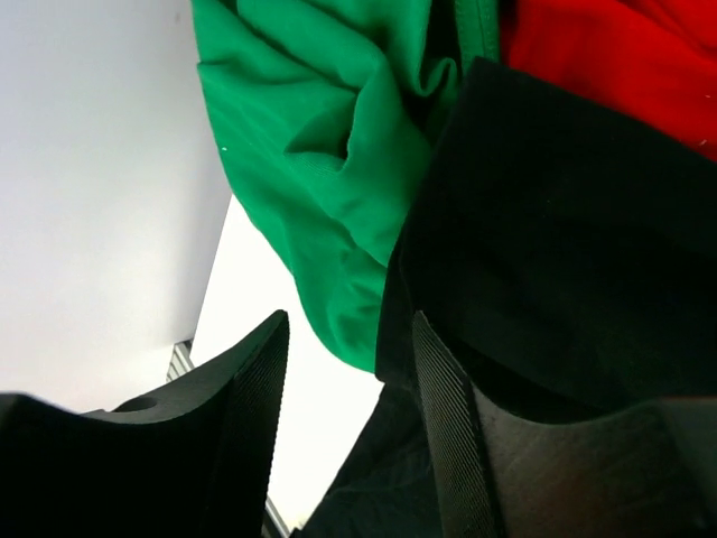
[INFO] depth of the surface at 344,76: 17.0 centimeters
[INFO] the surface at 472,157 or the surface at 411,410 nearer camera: The surface at 472,157
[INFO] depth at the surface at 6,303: 36.5 centimeters
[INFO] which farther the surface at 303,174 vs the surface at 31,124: The surface at 31,124
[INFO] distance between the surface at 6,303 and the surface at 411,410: 34.6 centimeters
